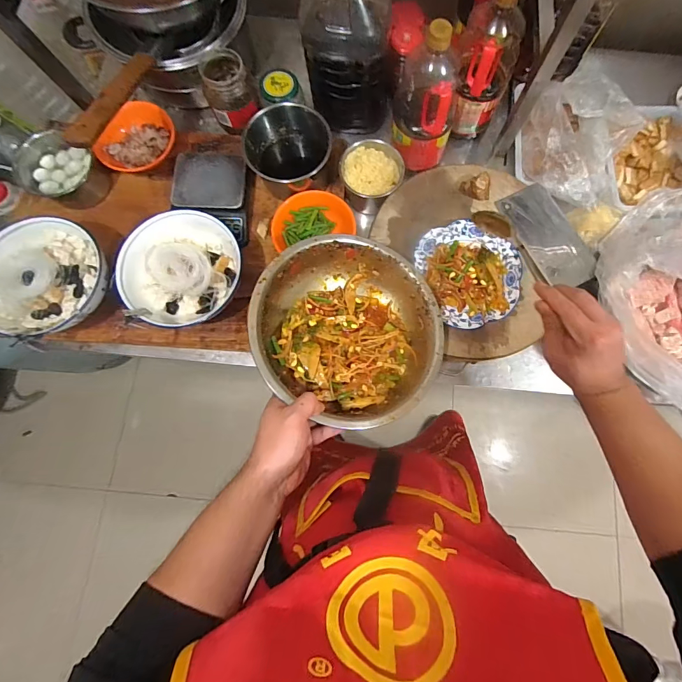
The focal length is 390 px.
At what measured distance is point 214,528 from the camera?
1.394 feet

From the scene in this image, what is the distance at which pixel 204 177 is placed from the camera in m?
0.714

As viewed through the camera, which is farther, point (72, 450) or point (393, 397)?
point (72, 450)

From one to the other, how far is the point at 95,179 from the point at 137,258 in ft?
0.729

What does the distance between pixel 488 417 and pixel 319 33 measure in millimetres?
1328

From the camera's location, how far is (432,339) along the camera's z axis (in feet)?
1.955

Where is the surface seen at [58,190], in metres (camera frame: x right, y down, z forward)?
(-0.510, -0.283, 0.736)

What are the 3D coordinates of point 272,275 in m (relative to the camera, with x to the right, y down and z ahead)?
(-0.092, -0.096, 0.543)

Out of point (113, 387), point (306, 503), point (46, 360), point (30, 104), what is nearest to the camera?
point (306, 503)

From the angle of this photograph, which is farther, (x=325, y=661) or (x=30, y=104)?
(x=30, y=104)

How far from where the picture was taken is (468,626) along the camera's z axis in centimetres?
26.6

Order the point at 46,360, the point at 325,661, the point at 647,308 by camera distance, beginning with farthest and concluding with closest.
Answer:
the point at 46,360
the point at 647,308
the point at 325,661

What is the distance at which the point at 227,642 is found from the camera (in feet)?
0.900

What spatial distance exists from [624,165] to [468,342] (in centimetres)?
54.8

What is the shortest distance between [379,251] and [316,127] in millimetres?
263

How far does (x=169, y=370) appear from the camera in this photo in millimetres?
1667

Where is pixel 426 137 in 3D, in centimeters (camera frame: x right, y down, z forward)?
(15.7, -37.7, 66.0)

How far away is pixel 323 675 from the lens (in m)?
0.238

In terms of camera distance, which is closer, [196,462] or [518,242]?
[518,242]

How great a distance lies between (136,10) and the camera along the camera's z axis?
0.639 meters

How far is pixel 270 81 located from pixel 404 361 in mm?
574

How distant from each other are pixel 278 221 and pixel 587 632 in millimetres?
672

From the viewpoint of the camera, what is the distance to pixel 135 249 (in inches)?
26.83
